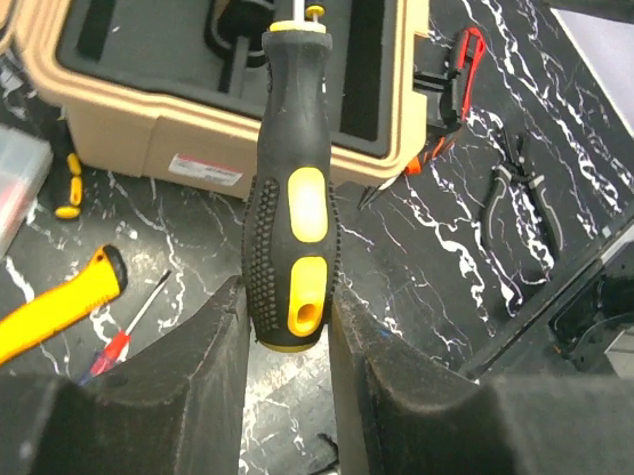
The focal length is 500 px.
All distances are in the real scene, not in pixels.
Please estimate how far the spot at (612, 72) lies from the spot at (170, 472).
33.7 in
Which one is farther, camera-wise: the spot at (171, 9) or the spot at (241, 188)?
the spot at (241, 188)
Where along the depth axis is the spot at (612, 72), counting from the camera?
28.8 in
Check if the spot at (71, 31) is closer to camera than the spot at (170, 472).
no
